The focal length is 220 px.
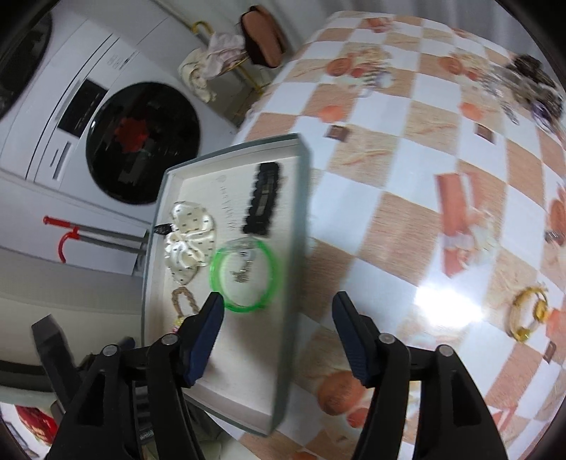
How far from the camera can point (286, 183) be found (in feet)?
0.729

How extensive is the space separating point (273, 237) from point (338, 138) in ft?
0.421

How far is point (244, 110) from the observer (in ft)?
3.717

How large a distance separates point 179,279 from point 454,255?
0.289 m

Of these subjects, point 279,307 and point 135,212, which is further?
point 135,212

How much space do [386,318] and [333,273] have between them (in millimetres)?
62

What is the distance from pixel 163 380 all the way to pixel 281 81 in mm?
365

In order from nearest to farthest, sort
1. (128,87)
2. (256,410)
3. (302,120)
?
(256,410)
(302,120)
(128,87)

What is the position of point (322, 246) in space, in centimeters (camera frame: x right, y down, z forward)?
(4.1, 0.5, 19.7)

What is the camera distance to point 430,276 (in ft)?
0.480

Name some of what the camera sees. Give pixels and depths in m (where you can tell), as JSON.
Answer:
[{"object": "gold earring", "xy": [529, 313]}, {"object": "checkered tablecloth", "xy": [407, 177], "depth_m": 0.171}]

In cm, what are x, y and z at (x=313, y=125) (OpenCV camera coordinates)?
(4.2, -13.7, 22.7)

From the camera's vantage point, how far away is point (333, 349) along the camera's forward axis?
0.563 ft

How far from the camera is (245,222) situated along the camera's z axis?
0.695ft

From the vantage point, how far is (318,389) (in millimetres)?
167

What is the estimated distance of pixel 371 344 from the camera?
0.236ft

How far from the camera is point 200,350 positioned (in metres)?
0.076

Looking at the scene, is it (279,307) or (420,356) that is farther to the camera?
(279,307)
